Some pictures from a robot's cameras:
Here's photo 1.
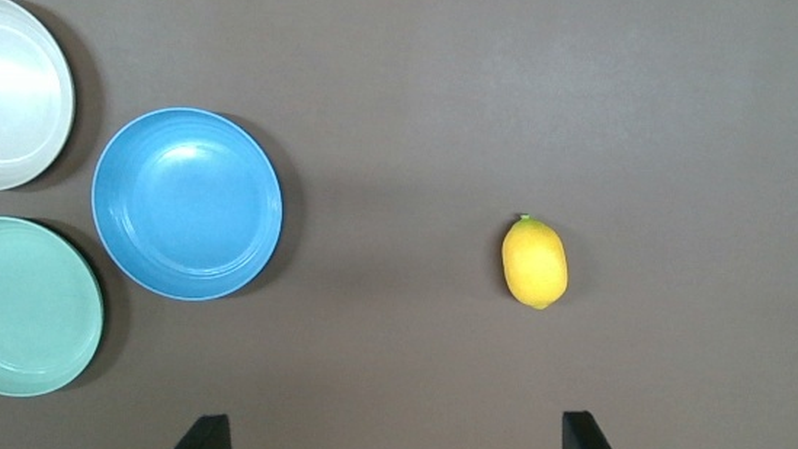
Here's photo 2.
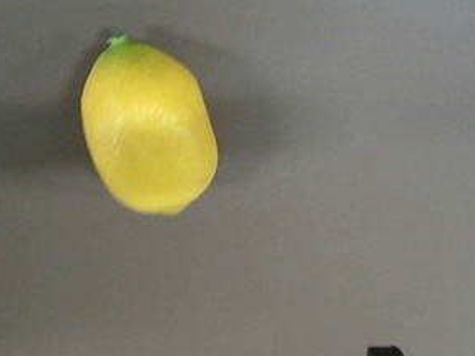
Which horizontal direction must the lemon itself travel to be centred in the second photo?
right
